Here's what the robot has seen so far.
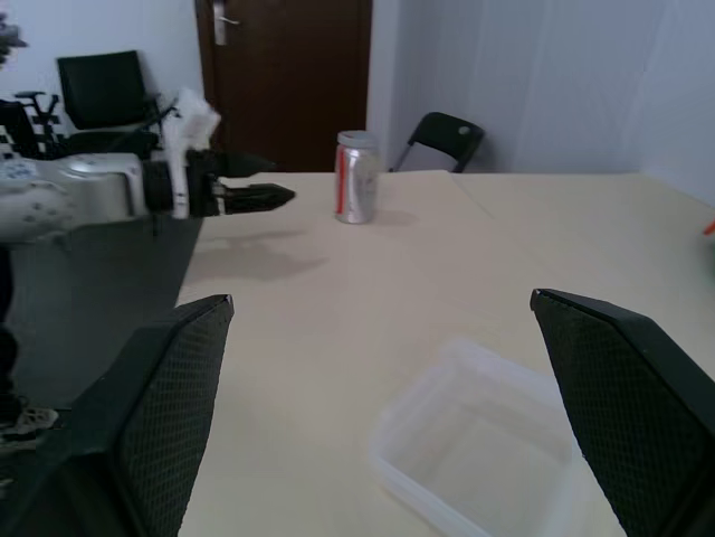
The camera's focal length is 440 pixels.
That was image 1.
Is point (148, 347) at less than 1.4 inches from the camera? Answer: No.
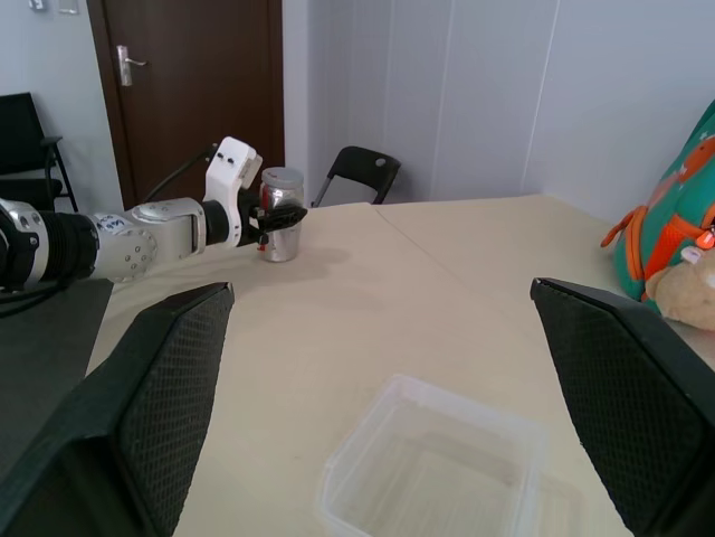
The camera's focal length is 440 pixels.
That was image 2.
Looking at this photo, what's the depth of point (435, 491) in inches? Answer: 10.6 inches.
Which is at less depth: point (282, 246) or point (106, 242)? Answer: Point (106, 242).
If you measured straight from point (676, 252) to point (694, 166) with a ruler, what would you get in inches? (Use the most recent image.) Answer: 4.3 inches.
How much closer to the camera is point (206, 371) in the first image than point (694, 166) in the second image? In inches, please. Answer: 15.8 inches.
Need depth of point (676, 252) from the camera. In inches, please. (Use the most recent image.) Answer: 17.9 inches.
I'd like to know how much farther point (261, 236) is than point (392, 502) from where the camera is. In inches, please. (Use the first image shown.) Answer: 10.8 inches.
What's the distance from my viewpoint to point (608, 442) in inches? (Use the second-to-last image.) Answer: 2.9 inches.
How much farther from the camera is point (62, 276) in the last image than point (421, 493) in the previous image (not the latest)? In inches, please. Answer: 3.9 inches.
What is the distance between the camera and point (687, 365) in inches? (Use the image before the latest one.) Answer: 2.6 inches.
